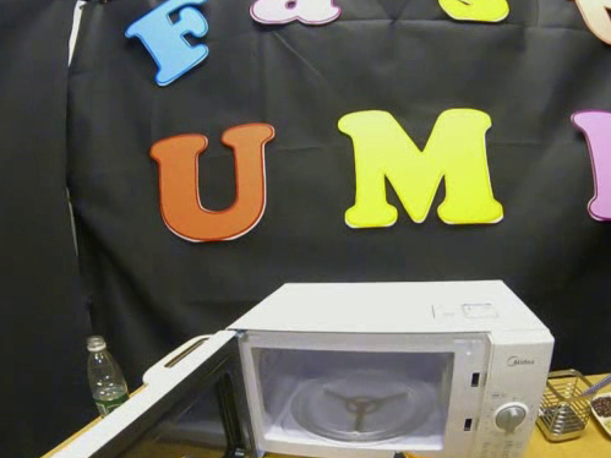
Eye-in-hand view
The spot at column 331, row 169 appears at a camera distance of 81 centimetres.
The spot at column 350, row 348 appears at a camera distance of 41 centimetres.
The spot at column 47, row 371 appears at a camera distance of 73 centimetres.
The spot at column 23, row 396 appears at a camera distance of 66 centimetres.
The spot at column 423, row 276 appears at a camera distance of 78 centimetres.
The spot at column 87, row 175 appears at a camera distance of 85 centimetres.
